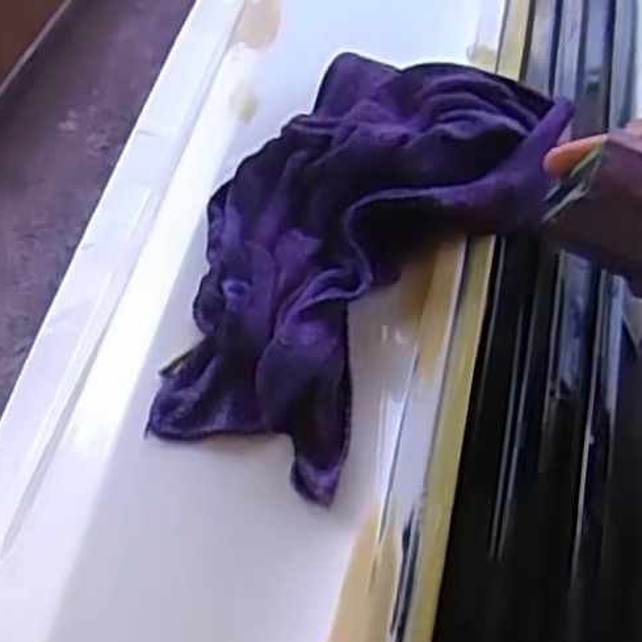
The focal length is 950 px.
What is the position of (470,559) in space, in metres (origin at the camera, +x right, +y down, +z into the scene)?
(0.069, 0.110, 0.435)

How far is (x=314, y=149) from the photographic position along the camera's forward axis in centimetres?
45.8

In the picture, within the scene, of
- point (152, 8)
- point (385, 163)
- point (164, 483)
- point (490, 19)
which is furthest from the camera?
point (490, 19)

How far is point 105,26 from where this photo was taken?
2.904 ft

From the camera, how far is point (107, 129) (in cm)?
82.2

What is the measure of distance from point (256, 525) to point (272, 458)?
0.031 metres

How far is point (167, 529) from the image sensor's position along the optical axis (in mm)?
404

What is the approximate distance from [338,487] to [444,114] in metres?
0.196

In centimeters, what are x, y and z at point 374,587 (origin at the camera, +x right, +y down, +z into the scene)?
(2.3, 11.2, 39.5)

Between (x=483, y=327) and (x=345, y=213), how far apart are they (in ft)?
0.289

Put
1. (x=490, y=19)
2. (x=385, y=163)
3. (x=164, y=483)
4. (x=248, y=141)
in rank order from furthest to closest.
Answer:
1. (x=490, y=19)
2. (x=248, y=141)
3. (x=385, y=163)
4. (x=164, y=483)

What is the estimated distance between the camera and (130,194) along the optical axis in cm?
59.6

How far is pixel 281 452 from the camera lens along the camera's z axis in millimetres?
424

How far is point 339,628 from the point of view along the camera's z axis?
389mm

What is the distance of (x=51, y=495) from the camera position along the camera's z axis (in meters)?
0.425

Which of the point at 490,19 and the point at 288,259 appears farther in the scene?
the point at 490,19

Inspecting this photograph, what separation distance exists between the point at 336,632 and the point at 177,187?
26.4 centimetres

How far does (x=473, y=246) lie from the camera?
0.478 metres

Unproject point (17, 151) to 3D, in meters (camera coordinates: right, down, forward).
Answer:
(-0.249, -0.139, 0.772)

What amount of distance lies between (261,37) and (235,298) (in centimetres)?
21.0

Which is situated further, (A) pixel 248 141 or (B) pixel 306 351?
(A) pixel 248 141

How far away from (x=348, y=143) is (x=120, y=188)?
0.202 m

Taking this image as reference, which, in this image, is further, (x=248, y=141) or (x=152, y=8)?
(x=152, y=8)
